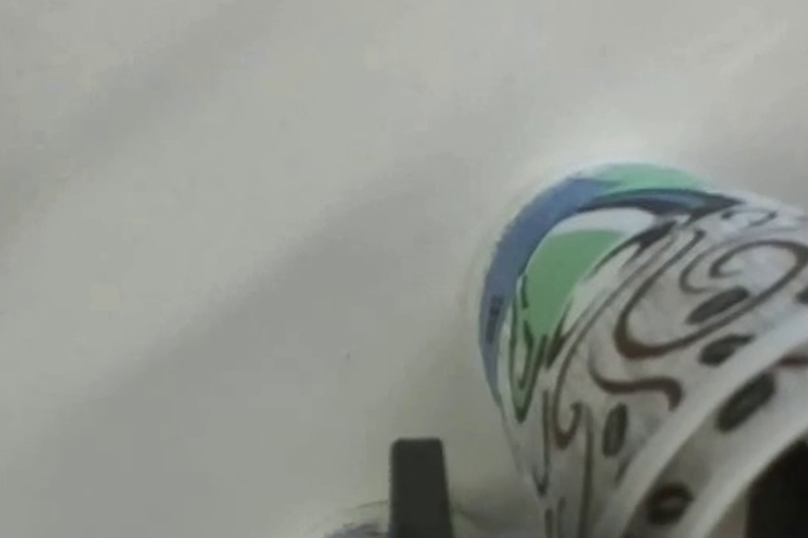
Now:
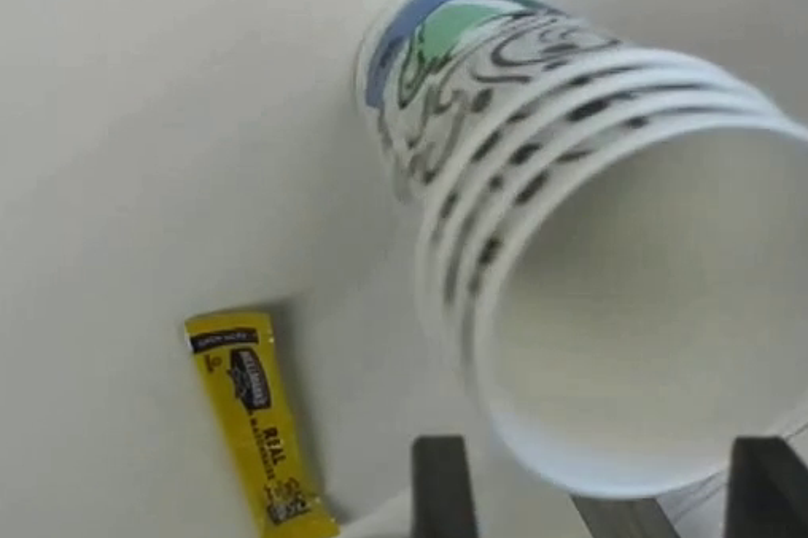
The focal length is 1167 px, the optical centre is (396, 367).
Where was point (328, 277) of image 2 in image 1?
out of view
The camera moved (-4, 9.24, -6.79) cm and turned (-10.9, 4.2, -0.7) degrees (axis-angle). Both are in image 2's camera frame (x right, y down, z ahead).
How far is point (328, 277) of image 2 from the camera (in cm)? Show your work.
Same point in image 1: out of view, so can't triangulate
Estimated depth ~ 38.2 cm
